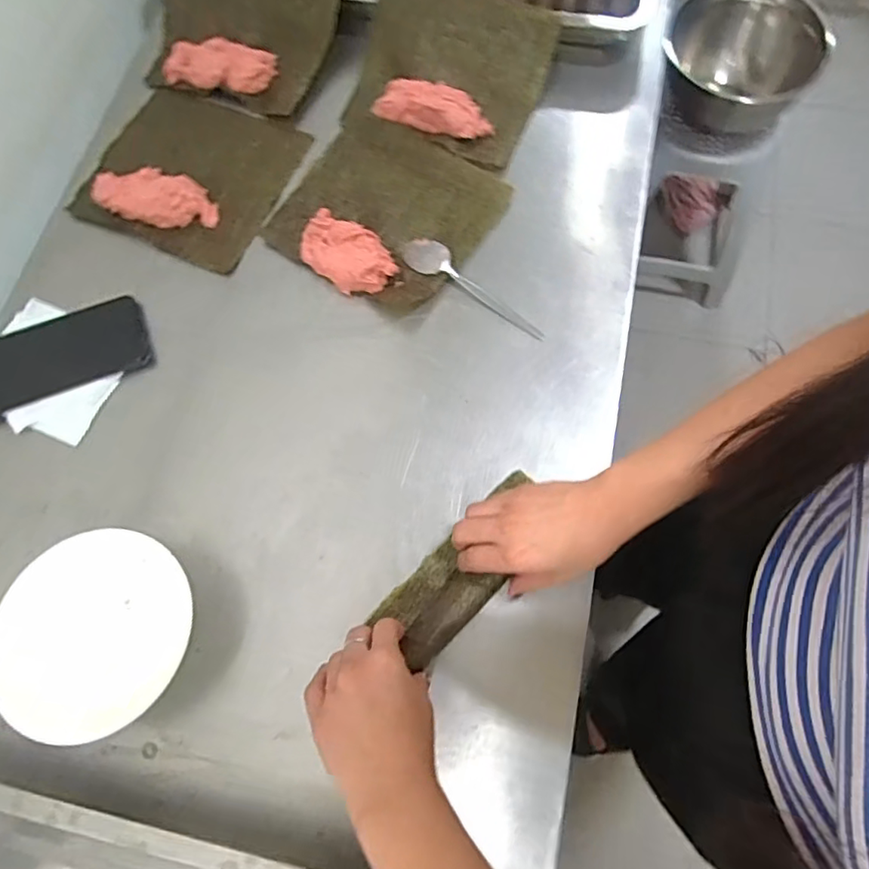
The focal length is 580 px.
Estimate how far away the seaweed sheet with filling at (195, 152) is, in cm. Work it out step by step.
Edges: (109, 145), (273, 209)
True span parallel to the image plane ~ 18.6 cm
Span in the image = sqrt((273 - 109)**2 + (209 - 145)**2) = 176 px
Distance = focal length * true span / span in the image = 580 * 18.6 / 176 = 61.3 cm
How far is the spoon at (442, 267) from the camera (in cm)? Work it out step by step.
Edges: (398, 253), (541, 332)
True span parallel to the image plane ~ 16.0 cm
Span in the image = sqrt((541 - 398)**2 + (332 - 253)**2) = 163 px
Distance = focal length * true span / span in the image = 580 * 16.0 / 163 = 56.9 cm
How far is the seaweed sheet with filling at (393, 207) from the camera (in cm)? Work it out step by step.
Edges: (308, 171), (470, 258)
True span parallel to the image plane ~ 18.7 cm
Span in the image = sqrt((470 - 308)**2 + (258 - 171)**2) = 184 px
Distance = focal length * true span / span in the image = 580 * 18.7 / 184 = 58.9 cm
